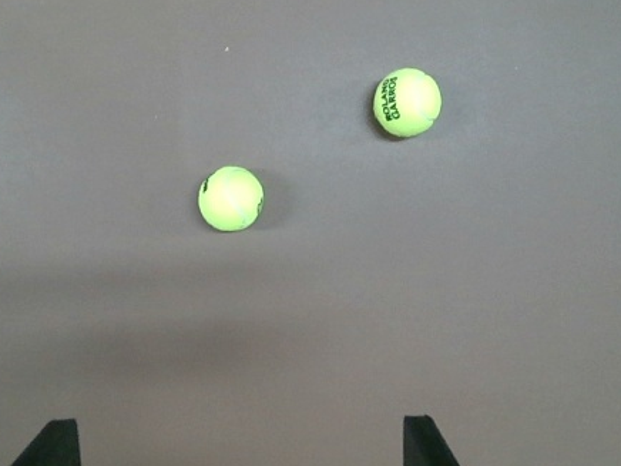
Query: Camera distance of the point at <262, 120>, in m? Digits only.
Result: 0.605
Query: how far away is the point at <425, 109> from the camera in this shot
Give it in m. Digits only.
Result: 0.553
Query: Quick one: depth of the point at <133, 86>, in m? Digits only.
Result: 0.595
